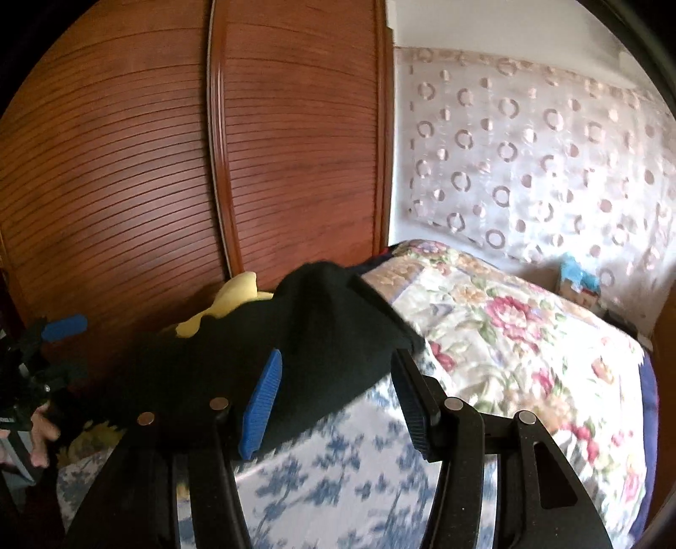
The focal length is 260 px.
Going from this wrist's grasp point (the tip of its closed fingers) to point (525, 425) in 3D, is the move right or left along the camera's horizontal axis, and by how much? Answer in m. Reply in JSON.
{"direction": "right", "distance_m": 0.056}

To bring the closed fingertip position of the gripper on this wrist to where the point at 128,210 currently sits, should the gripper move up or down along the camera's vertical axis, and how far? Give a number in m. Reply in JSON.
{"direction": "up", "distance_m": 0.224}

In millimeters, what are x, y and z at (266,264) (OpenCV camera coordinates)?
(-236, -70, 853)

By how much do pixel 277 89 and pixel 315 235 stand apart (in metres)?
0.54

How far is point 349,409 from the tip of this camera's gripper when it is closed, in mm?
200

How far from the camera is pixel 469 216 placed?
4.273 feet

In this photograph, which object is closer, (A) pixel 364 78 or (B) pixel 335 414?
(B) pixel 335 414

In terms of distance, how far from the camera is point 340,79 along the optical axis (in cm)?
74.3

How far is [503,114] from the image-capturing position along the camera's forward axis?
0.91 m

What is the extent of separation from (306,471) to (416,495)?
0.12 m

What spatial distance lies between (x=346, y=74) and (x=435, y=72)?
27.64 inches

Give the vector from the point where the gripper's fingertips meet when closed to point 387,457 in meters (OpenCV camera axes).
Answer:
(0.051, 0.148, 0.107)

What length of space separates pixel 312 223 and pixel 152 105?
2.243ft

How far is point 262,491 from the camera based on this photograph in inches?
7.79

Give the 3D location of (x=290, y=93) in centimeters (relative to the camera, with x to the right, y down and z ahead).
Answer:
(-14.7, -59.1, 64.3)

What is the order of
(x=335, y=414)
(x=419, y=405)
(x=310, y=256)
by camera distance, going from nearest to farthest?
(x=419, y=405)
(x=335, y=414)
(x=310, y=256)

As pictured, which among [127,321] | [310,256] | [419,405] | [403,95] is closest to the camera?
[419,405]

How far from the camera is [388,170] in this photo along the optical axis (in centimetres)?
115.9

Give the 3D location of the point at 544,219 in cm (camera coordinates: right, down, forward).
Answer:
(103.1, -33.2, 99.0)

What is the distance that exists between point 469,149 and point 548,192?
479 millimetres

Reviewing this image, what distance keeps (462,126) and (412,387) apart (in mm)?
1492

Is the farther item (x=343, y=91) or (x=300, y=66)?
(x=343, y=91)

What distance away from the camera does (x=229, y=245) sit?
0.72 m

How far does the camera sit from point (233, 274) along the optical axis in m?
0.78

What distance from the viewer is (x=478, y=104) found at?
3.202 feet

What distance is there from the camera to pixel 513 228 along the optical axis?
113.9 centimetres
